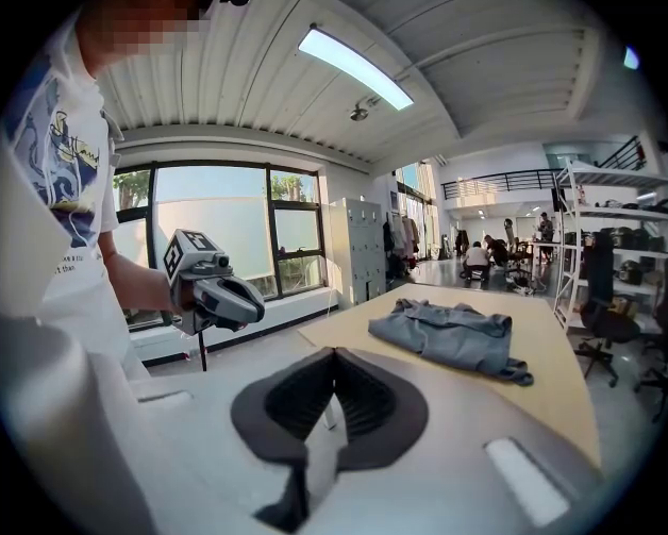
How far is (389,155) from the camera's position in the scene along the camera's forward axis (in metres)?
2.75

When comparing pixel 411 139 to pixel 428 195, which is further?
pixel 428 195

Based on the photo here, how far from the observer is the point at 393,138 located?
7.184 feet

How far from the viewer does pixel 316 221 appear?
284.3cm

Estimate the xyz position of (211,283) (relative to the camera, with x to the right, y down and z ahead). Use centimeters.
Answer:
(-17.9, 2.3, 19.9)

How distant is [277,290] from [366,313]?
1911 mm

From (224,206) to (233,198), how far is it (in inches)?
7.02

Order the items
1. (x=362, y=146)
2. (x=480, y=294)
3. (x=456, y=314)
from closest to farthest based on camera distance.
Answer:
(x=456, y=314) → (x=480, y=294) → (x=362, y=146)

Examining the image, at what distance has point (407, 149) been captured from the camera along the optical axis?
93.93 inches

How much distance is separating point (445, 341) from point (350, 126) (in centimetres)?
273.5

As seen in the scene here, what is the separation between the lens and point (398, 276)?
3558mm

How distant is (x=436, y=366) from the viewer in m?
0.36

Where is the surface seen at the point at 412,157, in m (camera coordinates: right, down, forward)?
(1.443, -2.038, 2.447)

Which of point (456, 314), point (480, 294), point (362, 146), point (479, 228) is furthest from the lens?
point (479, 228)

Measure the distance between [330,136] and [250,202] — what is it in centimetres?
162.5

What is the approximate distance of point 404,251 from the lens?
355.0cm

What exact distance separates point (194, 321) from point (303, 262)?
8.573ft

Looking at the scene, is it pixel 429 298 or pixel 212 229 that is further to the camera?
pixel 212 229

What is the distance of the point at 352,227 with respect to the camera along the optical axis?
239.4 centimetres

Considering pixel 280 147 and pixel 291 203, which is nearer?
pixel 280 147

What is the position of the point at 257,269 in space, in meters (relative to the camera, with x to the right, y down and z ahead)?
(-1.149, 0.032, 2.288)

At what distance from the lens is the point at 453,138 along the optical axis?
67.72 inches

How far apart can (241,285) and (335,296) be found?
264.3cm
